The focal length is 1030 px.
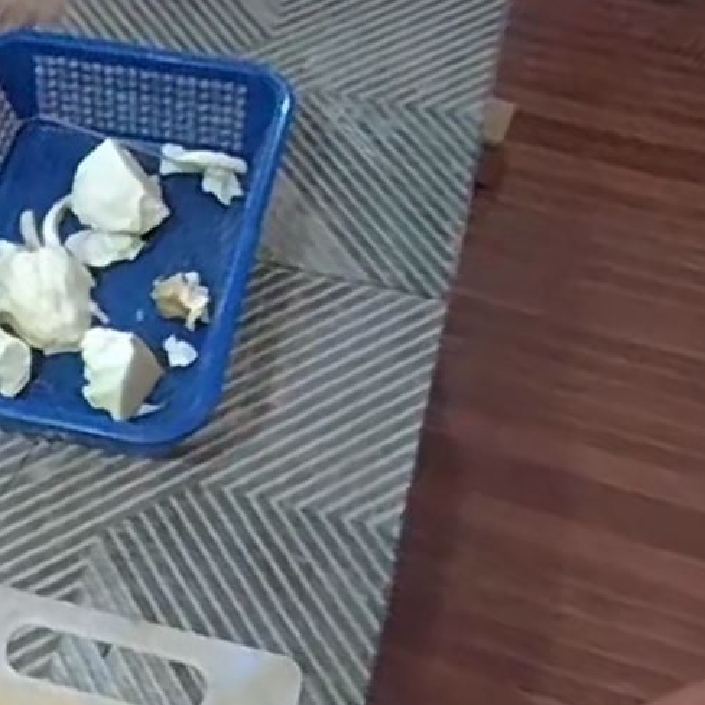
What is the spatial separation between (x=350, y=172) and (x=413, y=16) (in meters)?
0.199

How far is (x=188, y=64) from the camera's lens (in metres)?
0.818

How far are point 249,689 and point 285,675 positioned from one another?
0.025 m

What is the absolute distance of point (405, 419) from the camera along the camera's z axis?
78.1 centimetres

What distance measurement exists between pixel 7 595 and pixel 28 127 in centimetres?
39.4

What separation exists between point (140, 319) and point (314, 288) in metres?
0.141

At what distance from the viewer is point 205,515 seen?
701 millimetres

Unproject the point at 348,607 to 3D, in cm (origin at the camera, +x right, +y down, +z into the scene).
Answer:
(-0.3, 16.9, 68.2)

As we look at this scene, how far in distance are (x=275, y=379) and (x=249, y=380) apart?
0.069 ft

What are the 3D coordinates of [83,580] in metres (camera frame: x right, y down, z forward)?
(-0.180, 0.153, 0.666)

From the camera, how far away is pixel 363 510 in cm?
72.5

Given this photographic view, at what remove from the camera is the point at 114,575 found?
2.199ft

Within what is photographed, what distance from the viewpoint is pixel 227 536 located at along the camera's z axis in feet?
2.288

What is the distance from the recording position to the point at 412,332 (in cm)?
81.5

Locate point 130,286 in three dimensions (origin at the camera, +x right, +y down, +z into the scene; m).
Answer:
(-0.171, -0.051, 0.783)

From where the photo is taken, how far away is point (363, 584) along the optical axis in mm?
693

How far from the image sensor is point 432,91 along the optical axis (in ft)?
3.092

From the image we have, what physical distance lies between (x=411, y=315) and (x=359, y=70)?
10.54 inches
